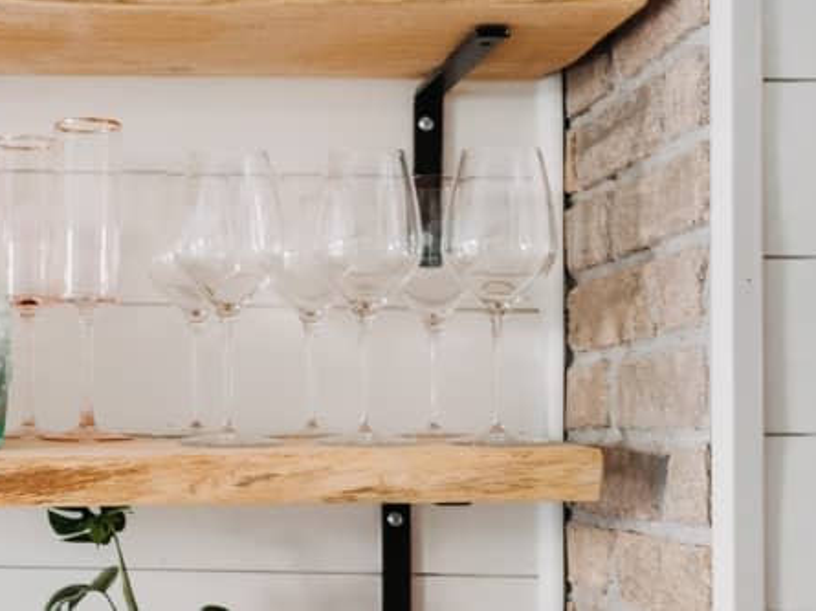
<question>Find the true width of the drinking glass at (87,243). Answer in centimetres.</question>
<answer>5.2 cm.</answer>
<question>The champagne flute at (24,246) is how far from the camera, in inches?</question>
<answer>76.1 in.</answer>
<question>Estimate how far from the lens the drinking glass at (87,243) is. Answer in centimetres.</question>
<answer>193.9 cm.</answer>
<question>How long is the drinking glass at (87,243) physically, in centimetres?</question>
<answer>26.5 cm.</answer>
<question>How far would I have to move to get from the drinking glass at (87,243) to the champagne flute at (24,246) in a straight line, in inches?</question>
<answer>2.0 in.</answer>
